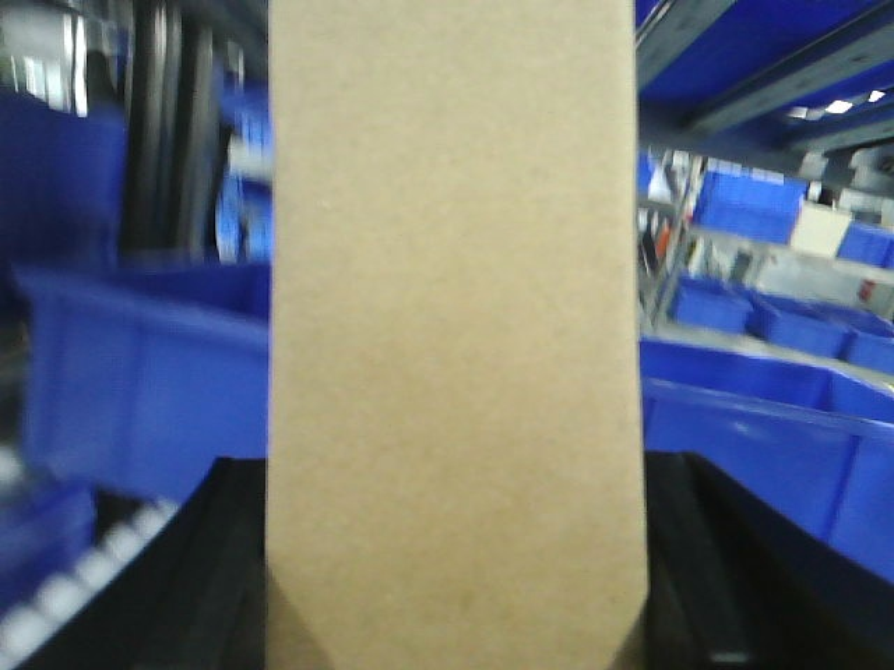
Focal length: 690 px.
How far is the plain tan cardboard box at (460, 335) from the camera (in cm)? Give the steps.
Real span ≈ 4.6 cm
Endpoints: (274, 335), (634, 335)
Apparent span = 634 − 274 = 360 px
Depth = focal length × real span / apparent span = 690 × 4.6 / 360 = 8.8 cm
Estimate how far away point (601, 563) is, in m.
0.086
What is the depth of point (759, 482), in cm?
62.9
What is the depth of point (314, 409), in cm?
8.8
